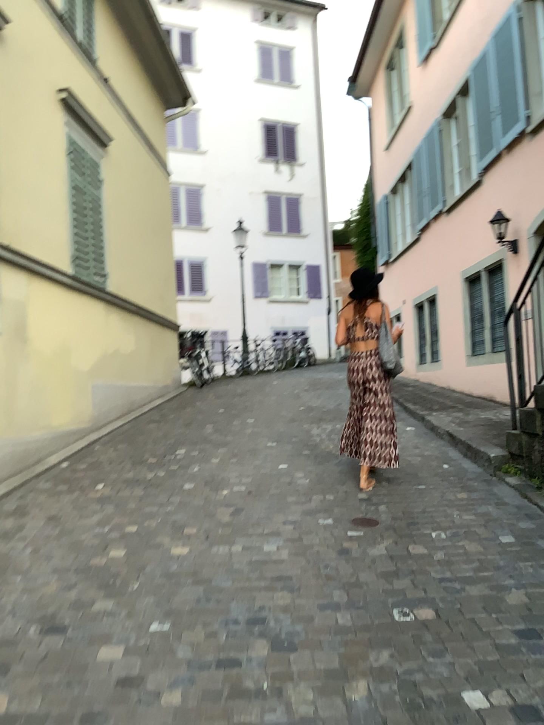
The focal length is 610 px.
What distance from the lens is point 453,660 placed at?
2.35 metres

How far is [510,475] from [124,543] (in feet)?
9.46

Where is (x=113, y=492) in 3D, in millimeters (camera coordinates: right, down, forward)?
(-1164, 1021, 4484)

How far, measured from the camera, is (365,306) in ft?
15.4

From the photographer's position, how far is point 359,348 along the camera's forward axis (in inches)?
186

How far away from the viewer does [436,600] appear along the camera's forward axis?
2.81m

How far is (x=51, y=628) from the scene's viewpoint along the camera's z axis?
8.56 feet

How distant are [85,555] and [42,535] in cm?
48

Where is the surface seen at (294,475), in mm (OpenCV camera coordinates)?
(191, 972, 4867)

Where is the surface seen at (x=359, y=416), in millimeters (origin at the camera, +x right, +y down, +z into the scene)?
(695, 482, 4738)

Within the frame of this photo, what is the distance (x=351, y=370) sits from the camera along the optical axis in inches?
188

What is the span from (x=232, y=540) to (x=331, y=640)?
45.8 inches

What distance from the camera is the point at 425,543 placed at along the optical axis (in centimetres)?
345

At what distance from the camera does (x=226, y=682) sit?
7.32 ft

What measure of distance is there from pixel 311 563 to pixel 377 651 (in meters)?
0.84

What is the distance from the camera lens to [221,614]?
2.71 metres

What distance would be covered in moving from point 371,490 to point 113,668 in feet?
8.20
